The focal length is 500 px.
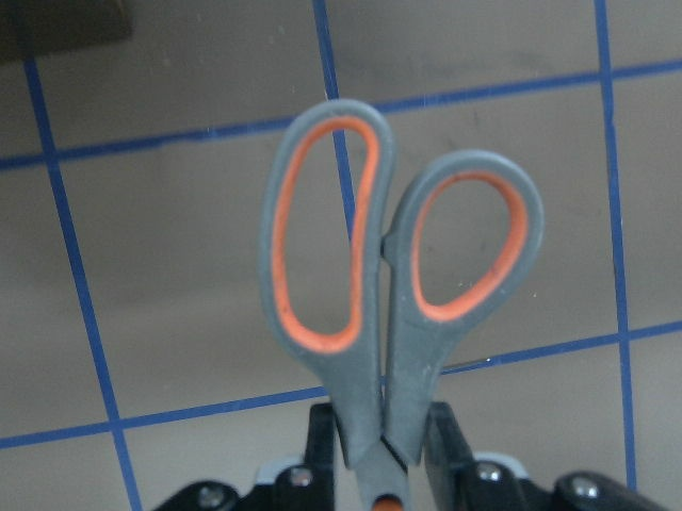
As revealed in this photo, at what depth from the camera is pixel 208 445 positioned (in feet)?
1.491

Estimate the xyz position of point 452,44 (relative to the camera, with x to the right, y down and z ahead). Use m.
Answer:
(0.093, -0.180, 0.416)

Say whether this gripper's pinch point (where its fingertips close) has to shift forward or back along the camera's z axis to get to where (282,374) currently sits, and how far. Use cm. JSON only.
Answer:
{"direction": "forward", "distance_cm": 28.9}

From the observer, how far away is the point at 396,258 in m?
0.134

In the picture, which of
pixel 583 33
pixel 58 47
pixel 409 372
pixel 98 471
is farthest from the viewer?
pixel 98 471

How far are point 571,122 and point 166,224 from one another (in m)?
0.362

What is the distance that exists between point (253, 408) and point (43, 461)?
0.642ft

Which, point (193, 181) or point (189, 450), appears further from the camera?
point (189, 450)

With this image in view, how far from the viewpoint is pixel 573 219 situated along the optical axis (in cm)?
44.6

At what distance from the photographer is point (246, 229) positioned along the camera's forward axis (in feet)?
1.404

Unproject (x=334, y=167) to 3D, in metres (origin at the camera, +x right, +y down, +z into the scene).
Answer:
(-0.007, -0.077, 0.425)

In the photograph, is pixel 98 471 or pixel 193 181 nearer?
pixel 193 181

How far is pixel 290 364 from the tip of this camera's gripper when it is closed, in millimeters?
297

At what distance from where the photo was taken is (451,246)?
443 millimetres

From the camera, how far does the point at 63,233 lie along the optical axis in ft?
1.370

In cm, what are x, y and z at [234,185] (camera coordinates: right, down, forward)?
(-9.1, -6.1, 42.2)

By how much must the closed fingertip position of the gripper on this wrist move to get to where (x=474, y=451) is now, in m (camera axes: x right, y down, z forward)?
(0.115, 0.129, 0.314)

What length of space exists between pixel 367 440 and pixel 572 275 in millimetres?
375

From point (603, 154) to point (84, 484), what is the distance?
0.557 metres

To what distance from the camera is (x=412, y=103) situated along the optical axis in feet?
1.383

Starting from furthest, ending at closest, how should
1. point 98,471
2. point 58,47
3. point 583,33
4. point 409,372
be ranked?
point 98,471 > point 583,33 > point 58,47 > point 409,372

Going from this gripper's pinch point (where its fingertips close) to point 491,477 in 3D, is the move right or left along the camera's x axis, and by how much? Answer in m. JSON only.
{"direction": "right", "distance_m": 0.021}

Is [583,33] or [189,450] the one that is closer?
[583,33]

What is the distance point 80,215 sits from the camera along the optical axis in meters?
0.416

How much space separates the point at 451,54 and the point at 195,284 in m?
0.294

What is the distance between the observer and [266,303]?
0.143 metres

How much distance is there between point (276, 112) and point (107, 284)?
0.208 metres
